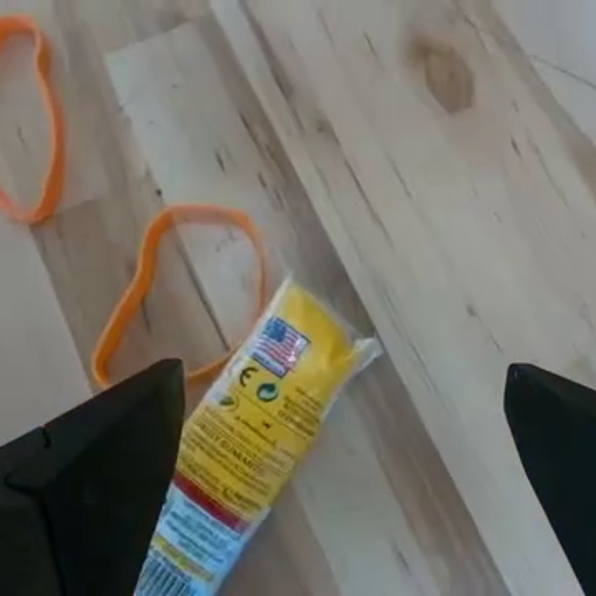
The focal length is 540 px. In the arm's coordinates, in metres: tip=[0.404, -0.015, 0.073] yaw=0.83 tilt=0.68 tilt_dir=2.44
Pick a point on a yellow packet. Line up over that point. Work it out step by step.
Yellow packet: at (247, 437)
Where the gripper would land: (338, 425)
Offset right in the picture ≈ -0.025 m
Offset up in the picture ≈ -0.005 m
Picture right, in the arm's axes = (cos(yaw), sin(yaw)) = (cos(0.83), sin(0.83)) = (0.675, 0.738)
Picture up, in the arm's axes = (-sin(yaw), cos(yaw)) = (-0.738, 0.675)
Move = offset right × picture right + offset up × picture up = -0.025 × (0.675, 0.738) + (-0.005) × (-0.738, 0.675) = (-0.013, -0.022) m
New position = tip + move = (0.404, -0.015) + (-0.013, -0.022) = (0.391, -0.037) m
Length of the move = √((-0.013)² + (-0.022)²) = 0.026 m
Lined up before the move (within 0.02 m)? 0.026 ≥ 0.02, so no
